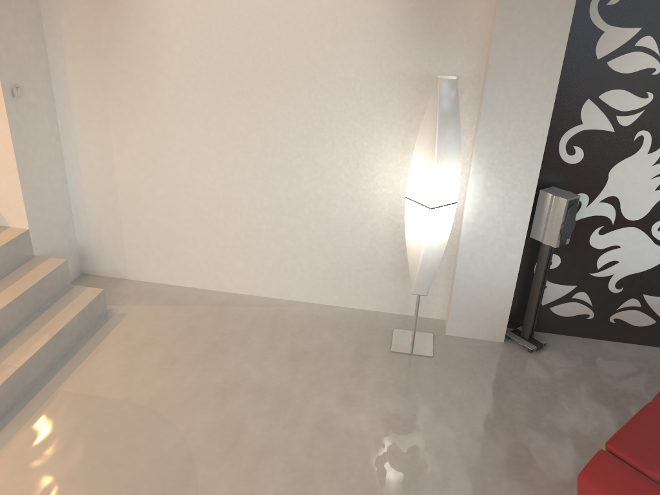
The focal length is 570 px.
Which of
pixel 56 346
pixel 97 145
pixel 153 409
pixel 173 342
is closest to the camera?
pixel 153 409

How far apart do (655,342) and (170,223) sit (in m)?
3.59

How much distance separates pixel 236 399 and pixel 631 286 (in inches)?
107

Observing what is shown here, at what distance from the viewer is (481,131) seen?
135 inches

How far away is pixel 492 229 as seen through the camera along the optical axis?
367cm

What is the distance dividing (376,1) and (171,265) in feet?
7.98

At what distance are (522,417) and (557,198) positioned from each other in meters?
1.32

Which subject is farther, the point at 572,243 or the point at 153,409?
the point at 572,243

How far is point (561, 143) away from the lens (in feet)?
11.7

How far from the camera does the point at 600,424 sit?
10.8 feet

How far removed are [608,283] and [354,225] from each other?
5.83 feet

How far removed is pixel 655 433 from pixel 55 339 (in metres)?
3.21

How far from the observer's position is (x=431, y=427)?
3.20 m

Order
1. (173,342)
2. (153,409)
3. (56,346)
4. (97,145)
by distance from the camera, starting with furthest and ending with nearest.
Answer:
(97,145)
(173,342)
(56,346)
(153,409)

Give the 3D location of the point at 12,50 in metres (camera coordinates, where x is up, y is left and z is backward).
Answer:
(1.23, 1.98, -3.56)

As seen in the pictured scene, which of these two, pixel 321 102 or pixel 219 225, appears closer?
pixel 321 102

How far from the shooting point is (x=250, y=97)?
12.4 ft

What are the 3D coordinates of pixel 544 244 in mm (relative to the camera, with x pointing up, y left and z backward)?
(19, -1383, -3677)

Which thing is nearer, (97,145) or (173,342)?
(173,342)

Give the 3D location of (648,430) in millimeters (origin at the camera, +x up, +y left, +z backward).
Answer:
(-701, -1221, -2194)

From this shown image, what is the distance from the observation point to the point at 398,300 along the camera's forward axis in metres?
4.23

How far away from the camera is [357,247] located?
4.10 meters

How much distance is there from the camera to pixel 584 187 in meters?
3.66
